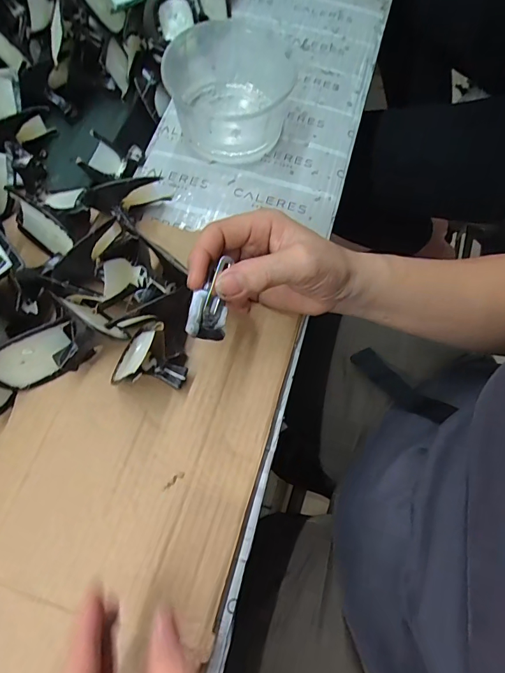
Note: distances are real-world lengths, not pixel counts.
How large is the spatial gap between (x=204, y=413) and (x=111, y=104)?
0.353 m

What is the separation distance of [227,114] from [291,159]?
3.90 inches

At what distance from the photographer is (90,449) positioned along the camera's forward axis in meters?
0.300

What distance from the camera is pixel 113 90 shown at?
1.440ft

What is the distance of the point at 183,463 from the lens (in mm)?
299

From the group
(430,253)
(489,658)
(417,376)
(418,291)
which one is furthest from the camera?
(430,253)

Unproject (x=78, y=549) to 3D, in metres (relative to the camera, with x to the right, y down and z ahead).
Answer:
(-0.117, 0.143, 0.276)

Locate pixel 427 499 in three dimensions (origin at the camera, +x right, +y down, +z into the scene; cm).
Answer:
(12.3, 11.5, 29.0)

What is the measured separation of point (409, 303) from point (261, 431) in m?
0.157

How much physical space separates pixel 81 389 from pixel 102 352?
0.107ft

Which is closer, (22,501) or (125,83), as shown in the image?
(22,501)

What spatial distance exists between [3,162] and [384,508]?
0.434m

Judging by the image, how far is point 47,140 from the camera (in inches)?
16.74

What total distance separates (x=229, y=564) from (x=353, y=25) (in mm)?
590

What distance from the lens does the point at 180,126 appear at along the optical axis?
0.410m

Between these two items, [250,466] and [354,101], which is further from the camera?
[354,101]

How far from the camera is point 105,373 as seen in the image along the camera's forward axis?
1.048 feet

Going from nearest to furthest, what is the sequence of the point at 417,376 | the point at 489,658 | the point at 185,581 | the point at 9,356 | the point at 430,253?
the point at 489,658 → the point at 185,581 → the point at 9,356 → the point at 417,376 → the point at 430,253

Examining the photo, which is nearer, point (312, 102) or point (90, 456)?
point (90, 456)

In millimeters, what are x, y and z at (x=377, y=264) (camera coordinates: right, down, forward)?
(97, -55, 317)

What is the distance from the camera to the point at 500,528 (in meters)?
0.190

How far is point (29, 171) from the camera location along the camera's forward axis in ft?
1.135

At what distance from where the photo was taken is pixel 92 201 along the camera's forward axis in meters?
0.352
